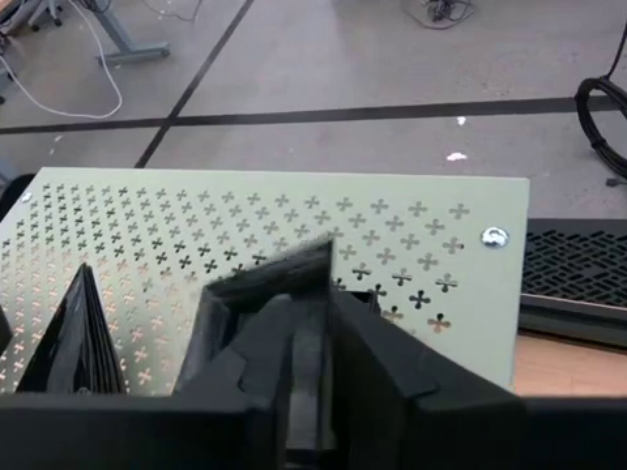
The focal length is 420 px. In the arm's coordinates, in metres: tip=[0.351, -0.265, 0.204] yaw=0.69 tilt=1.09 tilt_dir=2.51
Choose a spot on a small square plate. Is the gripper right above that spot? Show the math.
Small square plate: pixel (278, 282)
Spot straight below the gripper: (362, 378)
Gap right in the image ≈ -0.014 m
Gap up in the image ≈ 0.021 m
Image right, in the arm's axes = (cos(yaw), sin(yaw)) = (cos(0.69), sin(0.69)) = (0.771, 0.637)
Image up, in the arm's axes = (-sin(yaw), cos(yaw)) = (-0.637, 0.771)
Move = gap right · image right + gap up · image up = -0.014 · (0.771, 0.637) + 0.021 · (-0.637, 0.771) = (-0.024, 0.007) m
New position = tip + move = (0.351, -0.265) + (-0.024, 0.007) = (0.327, -0.258) m
Distance to move = √((-0.024)² + 0.007²) = 0.025 m
Lined up (within 0.02 m)? 0.025 ≥ 0.02, so no
